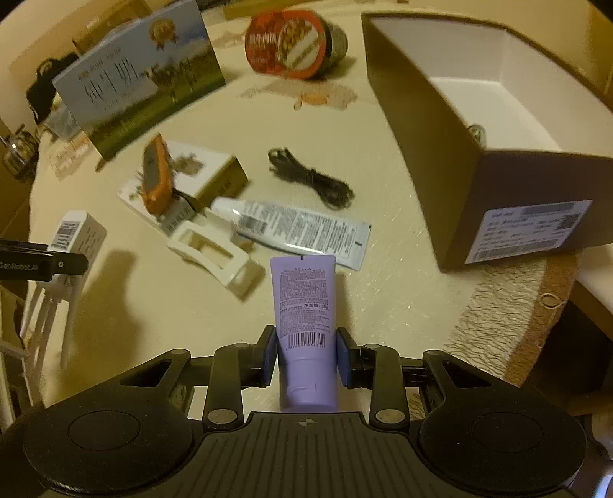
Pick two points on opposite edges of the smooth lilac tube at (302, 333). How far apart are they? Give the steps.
Actual size ≈ 2.8 cm
Edges: (277, 334), (335, 333)
Size in pixels = √((335 - 277)² + (334 - 333)²) = 58 px
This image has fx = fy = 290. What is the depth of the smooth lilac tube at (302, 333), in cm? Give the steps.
Distance = focal length × actual size / size in pixels = 290 × 2.8 / 58 = 14.0 cm
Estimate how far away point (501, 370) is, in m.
0.158
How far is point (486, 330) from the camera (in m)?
0.178
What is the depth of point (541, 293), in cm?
17.7
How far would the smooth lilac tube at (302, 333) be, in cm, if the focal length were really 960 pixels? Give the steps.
Distance = focal length × actual size / size in pixels = 960 × 2.8 / 58 = 46.3 cm
